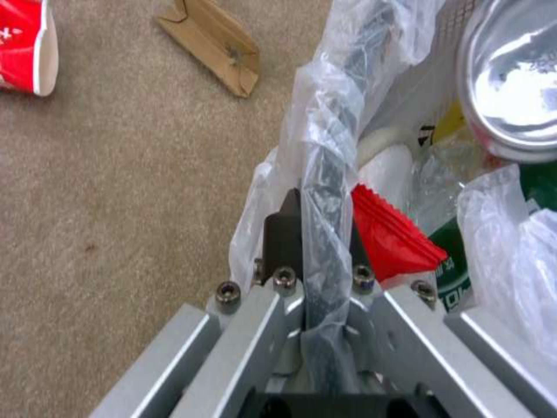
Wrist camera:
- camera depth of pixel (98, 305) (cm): 32.1
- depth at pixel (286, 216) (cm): 11.9
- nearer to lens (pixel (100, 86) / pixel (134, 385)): pixel (134, 385)
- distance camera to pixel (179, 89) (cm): 45.0
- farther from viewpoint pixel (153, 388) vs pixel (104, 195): pixel (104, 195)
